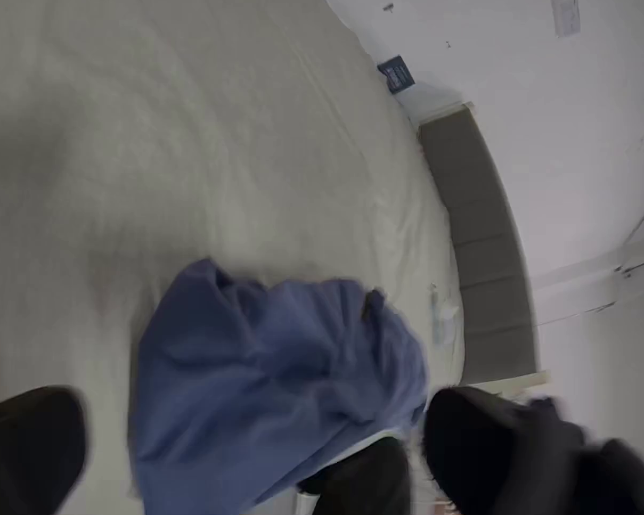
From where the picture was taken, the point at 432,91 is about 123.8 cm away.
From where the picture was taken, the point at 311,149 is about 31.2 cm away.
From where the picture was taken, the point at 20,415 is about 3.6 cm away.
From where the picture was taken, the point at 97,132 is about 10.4 cm away.
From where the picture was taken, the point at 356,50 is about 77.5 cm away.
